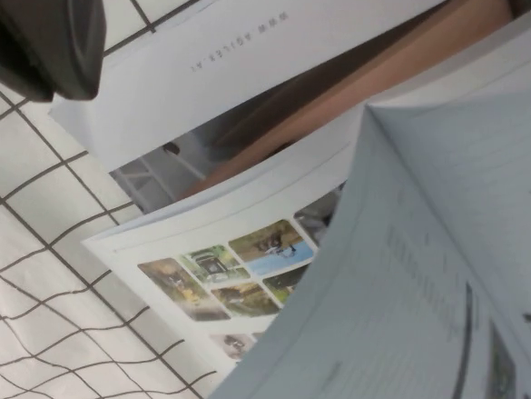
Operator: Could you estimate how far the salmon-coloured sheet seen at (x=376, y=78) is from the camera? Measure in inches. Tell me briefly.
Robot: Looks like 9.7 inches.
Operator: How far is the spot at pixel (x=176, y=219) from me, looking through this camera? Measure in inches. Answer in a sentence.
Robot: The camera is 12.5 inches from the spot at pixel (x=176, y=219).
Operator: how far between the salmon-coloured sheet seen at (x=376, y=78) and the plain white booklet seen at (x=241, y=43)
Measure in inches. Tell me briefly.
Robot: ~2.6 inches
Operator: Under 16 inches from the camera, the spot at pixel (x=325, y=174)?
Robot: yes
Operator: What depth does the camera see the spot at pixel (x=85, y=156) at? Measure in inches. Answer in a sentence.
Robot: The depth is 13.1 inches.
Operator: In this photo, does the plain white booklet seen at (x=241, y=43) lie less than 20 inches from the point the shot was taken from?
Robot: yes
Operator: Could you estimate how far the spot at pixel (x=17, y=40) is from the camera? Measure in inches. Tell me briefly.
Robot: Roughly 3.4 inches from the viewpoint.
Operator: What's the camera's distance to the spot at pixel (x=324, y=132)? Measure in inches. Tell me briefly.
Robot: Maybe 10.5 inches.
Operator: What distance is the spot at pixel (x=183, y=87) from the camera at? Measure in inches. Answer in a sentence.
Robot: The spot at pixel (x=183, y=87) sits about 11.2 inches away.
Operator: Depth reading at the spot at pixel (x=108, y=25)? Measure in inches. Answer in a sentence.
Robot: That's 10.9 inches.
